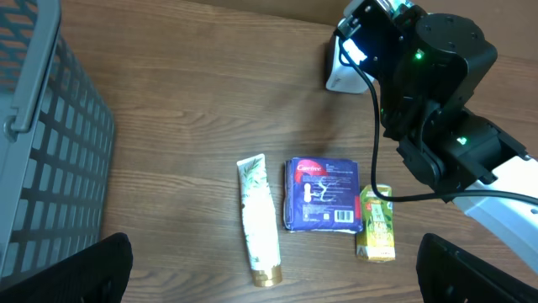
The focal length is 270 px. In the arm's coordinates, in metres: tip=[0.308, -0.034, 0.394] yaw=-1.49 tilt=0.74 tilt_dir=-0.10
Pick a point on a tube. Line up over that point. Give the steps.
Tube: pixel (258, 215)
Where the gripper would land: (230, 231)
Error right in the image ≈ 0.042 m
Error up in the image ≈ 0.028 m
Image right, in the arm's axes = (cos(yaw), sin(yaw)) = (cos(-1.49), sin(-1.49)) = (0.081, -0.997)
Image up, in the arm's axes = (-sin(yaw), cos(yaw)) = (0.997, 0.081)
Move = error right × image right + error up × image up = 0.042 × (0.081, -0.997) + 0.028 × (0.997, 0.081) = (0.031, -0.040) m
Target = tip + move = (0.308, -0.034) + (0.031, -0.040) = (0.339, -0.074) m
Length of the move = √(0.031² + (-0.040)²) = 0.051 m
Already lined up (within 0.02 m)? 0.051 ≥ 0.02, so no
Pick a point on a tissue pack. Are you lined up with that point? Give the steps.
Tissue pack: pixel (322, 200)
Where the gripper would land: (230, 231)
Error right in the image ≈ 0.148 m
Error up in the image ≈ 0.052 m
Image right, in the arm's axes = (cos(yaw), sin(yaw)) = (cos(-1.49), sin(-1.49)) = (0.081, -0.997)
Image up, in the arm's axes = (-sin(yaw), cos(yaw)) = (0.997, 0.081)
Move = error right × image right + error up × image up = 0.148 × (0.081, -0.997) + 0.052 × (0.997, 0.081) = (0.064, -0.143) m
Target = tip + move = (0.308, -0.034) + (0.064, -0.143) = (0.372, -0.177) m
Length of the move = √(0.064² + (-0.143)²) = 0.157 m
Lined up (within 0.02 m)? 0.157 ≥ 0.02, so no
